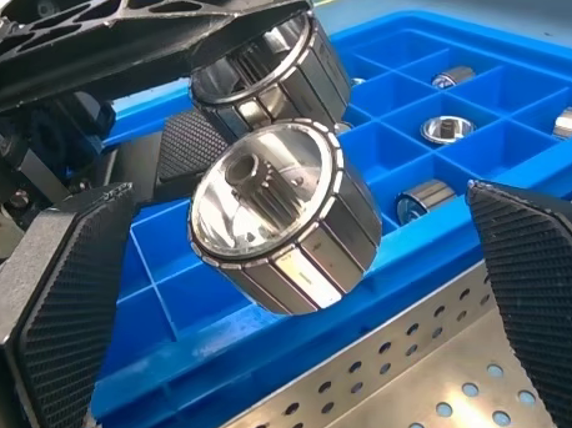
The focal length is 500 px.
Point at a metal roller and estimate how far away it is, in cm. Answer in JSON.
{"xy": [316, 230], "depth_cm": 9.2}
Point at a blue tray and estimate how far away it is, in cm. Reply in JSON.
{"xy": [194, 355], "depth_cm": 18.1}
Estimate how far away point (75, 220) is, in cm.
7.9
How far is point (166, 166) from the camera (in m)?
0.14
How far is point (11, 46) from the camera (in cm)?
11.8
